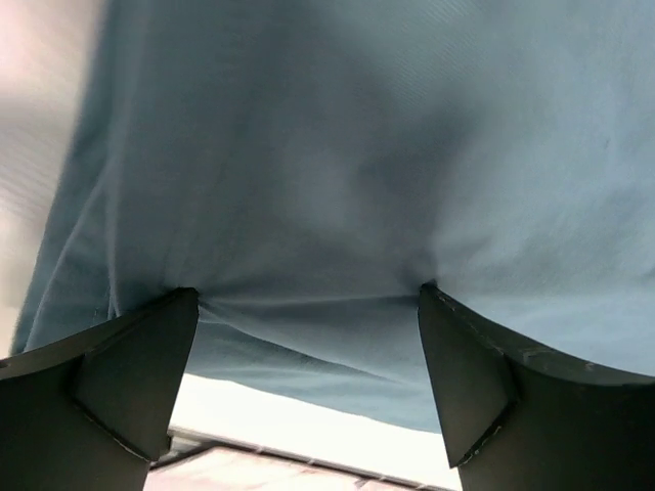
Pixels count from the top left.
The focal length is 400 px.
Operator: What is the depth value of the spot at (293, 288)?
Robot: 139 millimeters.
Operator: What's the depth of the spot at (54, 439) in this frame?
Robot: 73 millimeters.
Operator: How far does the camera sit from the spot at (562, 240)?
Robot: 137 millimeters.
Operator: what depth is the spot at (61, 275) at
Robot: 127 millimeters.
Operator: The spot at (48, 300) — depth?
Robot: 131 millimeters.
Operator: Check if the spot at (480, 247) is closer to camera than the spot at (151, 360).
Robot: No.
Operator: how far is it the spot at (562, 240) to the spot at (151, 360)
Robot: 137 millimeters.
